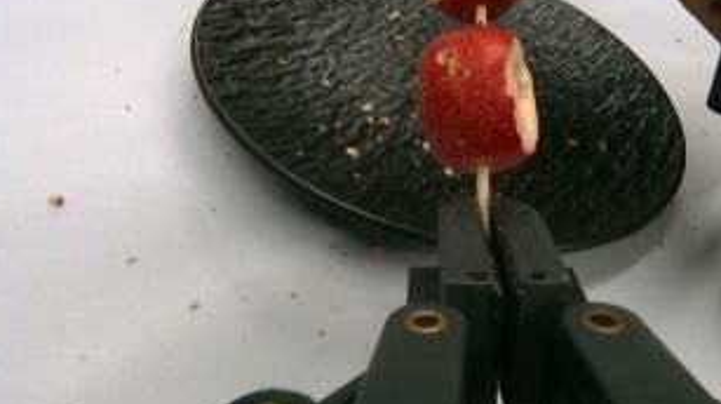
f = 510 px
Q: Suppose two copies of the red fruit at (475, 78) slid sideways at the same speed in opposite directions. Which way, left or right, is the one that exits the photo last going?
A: left
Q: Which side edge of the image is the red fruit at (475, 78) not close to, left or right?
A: left
